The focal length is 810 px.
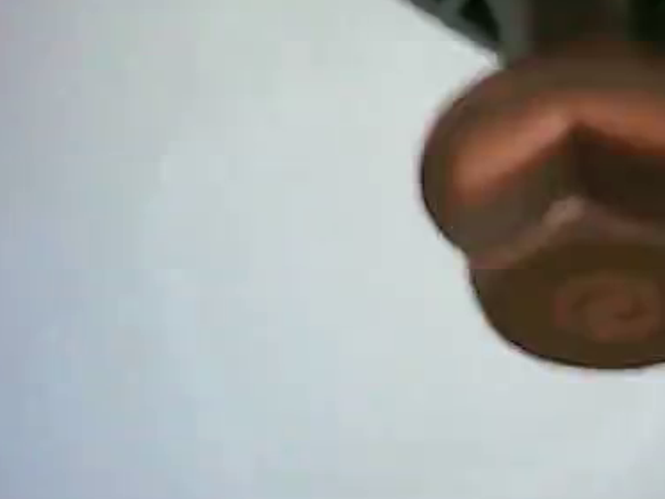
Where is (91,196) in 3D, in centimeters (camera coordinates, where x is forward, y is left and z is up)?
(20.4, 5.9, 1.3)

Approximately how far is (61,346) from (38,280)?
1.9 centimetres

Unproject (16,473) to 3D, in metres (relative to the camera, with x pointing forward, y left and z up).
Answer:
(0.232, 0.086, -0.061)

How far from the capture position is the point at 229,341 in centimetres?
21.6

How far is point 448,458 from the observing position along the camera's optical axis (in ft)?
0.738

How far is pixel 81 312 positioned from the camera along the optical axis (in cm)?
21.6

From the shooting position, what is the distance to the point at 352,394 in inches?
8.65

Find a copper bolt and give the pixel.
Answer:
(601,212)

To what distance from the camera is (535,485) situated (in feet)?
0.743

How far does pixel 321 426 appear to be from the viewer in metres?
0.223

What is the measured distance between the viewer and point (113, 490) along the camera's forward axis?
0.764 ft

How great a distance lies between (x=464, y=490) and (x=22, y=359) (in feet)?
0.407

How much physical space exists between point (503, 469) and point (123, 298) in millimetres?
112

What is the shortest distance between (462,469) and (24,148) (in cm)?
14.2

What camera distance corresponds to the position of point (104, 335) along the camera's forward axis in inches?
8.56
